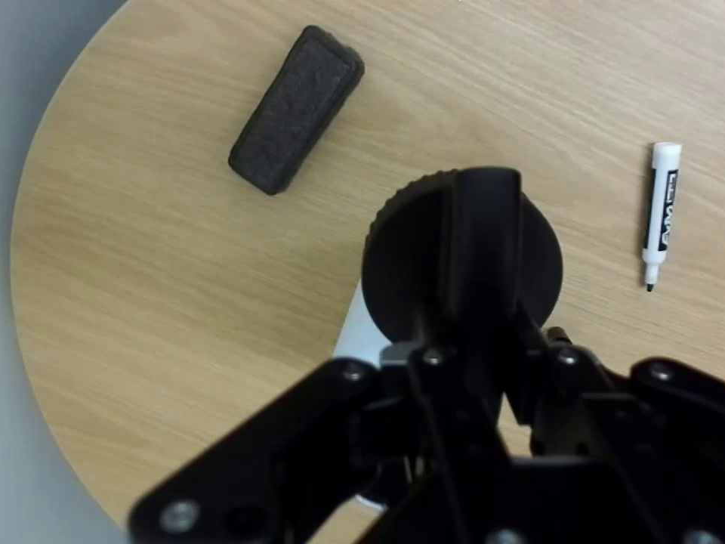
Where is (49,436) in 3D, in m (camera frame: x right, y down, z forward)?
(-0.377, 0.198, 0.669)

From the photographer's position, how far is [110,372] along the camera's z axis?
1.834 feet

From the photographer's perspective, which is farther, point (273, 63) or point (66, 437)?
point (66, 437)

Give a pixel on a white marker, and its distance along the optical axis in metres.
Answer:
(661, 204), 0.422 metres

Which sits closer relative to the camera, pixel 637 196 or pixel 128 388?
pixel 637 196

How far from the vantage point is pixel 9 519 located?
64.5 cm

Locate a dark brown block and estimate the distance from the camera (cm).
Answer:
[297,109], 41.6 cm

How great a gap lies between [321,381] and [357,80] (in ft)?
1.14

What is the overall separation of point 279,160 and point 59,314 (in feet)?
0.94

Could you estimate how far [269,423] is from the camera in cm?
10.2

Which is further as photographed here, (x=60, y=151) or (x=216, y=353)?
(x=216, y=353)

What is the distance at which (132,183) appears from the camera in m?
0.48

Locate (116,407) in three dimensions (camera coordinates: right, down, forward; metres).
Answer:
(-0.254, 0.141, 0.575)

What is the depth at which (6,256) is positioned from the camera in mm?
558

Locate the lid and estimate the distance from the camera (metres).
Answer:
(399, 264), 0.184 metres

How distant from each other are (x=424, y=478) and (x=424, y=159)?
37.7 centimetres

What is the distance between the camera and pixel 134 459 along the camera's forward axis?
0.60 m

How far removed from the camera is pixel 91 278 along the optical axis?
522 millimetres

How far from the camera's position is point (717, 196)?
428 millimetres

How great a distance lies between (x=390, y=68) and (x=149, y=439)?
44.4cm
